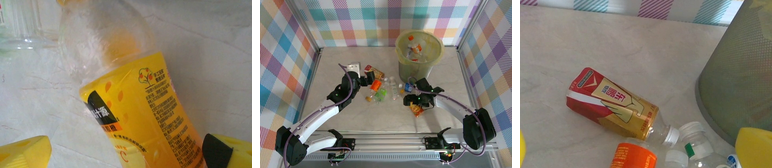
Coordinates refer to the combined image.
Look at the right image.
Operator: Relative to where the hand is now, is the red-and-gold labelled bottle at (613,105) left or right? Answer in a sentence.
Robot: I'd say left.
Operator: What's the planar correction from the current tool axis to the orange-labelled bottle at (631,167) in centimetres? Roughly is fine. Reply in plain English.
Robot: Needs 0 centimetres right and 16 centimetres down to point at the orange-labelled bottle at (631,167).
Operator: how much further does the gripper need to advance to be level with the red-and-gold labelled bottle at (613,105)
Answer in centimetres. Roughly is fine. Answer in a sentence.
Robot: I'd say 18 centimetres.
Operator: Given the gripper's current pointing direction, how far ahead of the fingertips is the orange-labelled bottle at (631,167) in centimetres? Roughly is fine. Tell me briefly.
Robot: Looks like 11 centimetres.
